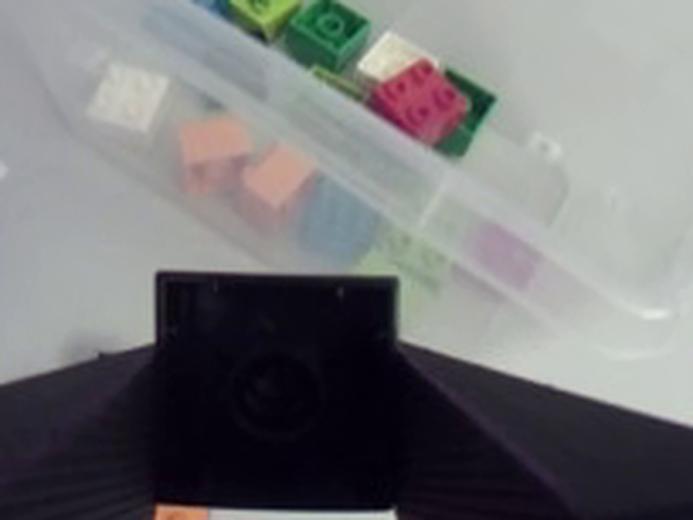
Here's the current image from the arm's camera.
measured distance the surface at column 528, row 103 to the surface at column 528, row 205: 5 cm
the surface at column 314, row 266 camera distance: 30 cm
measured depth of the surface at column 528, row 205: 38 cm
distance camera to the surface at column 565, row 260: 17 cm
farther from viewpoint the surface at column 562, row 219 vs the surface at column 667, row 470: the surface at column 562, row 219
